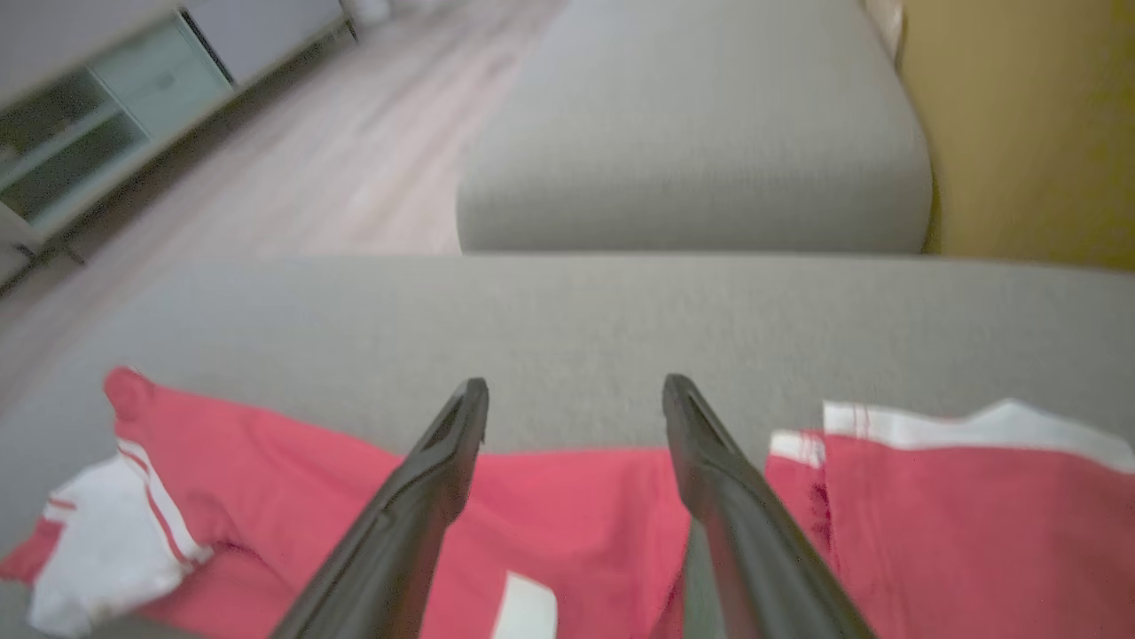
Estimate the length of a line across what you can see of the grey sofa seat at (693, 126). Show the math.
Actual span ≈ 51.4 cm
Edge pixels: (488, 126), (919, 126)
Span in the image = 919 − 488 = 431 px
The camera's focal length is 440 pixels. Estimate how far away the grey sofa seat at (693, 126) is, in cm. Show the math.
Depth = focal length × actual span / span in the image = 440 × 51.4 / 431 = 52.5 cm
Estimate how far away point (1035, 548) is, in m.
0.14
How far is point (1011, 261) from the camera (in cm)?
38.4
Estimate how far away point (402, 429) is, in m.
0.28
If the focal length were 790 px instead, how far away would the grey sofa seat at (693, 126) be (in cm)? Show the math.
Depth = focal length × actual span / span in the image = 790 × 51.4 / 431 = 94.2 cm
